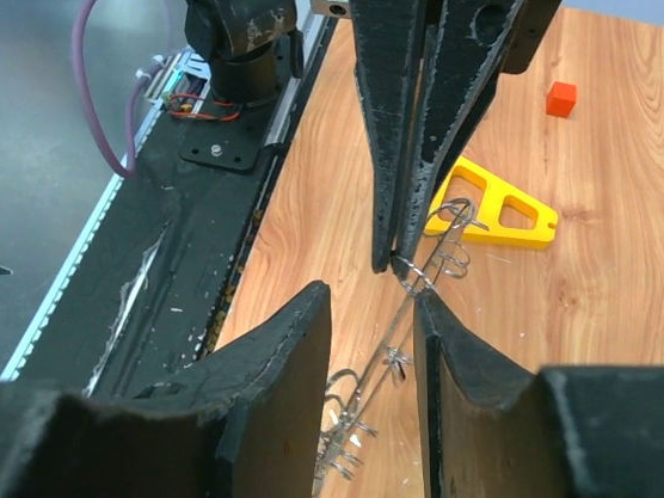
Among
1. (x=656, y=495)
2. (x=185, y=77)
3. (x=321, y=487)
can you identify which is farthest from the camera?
(x=185, y=77)

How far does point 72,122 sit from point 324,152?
240 millimetres

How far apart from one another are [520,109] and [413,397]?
33.0 cm

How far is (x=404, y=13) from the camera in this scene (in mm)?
117

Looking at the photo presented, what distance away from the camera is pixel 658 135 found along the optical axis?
0.512 meters

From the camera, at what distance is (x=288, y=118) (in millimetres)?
519

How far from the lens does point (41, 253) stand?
1.462 ft

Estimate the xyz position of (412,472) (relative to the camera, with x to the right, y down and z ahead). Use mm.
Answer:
(58, 158, 362)

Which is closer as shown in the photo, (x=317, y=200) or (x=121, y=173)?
(x=121, y=173)

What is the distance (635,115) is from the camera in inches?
20.70

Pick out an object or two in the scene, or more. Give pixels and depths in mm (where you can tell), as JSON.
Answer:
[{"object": "keyring wire", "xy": [391, 358]}, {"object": "orange cube", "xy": [560, 98], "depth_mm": 506}]

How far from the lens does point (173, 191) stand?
1.556ft

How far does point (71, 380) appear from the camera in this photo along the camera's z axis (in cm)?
39.5

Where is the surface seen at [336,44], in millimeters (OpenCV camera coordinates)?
(6, -230, 574)

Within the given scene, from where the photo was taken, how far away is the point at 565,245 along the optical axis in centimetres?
44.8

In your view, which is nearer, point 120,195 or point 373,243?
point 373,243

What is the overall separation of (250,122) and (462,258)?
0.796ft

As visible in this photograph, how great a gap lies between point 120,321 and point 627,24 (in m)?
0.660
